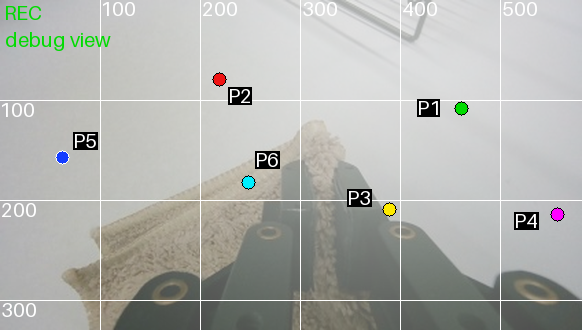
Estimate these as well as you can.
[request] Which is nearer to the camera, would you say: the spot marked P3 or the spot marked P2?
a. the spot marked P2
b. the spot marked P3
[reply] b.
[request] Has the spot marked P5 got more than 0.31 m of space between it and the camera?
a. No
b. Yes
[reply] a.
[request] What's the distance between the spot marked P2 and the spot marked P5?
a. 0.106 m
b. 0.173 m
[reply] a.
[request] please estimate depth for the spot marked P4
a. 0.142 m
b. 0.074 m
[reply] a.
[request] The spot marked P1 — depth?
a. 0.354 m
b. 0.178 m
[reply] b.
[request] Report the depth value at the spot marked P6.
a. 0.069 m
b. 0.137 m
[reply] b.
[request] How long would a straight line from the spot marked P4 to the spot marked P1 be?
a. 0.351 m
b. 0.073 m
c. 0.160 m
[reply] b.
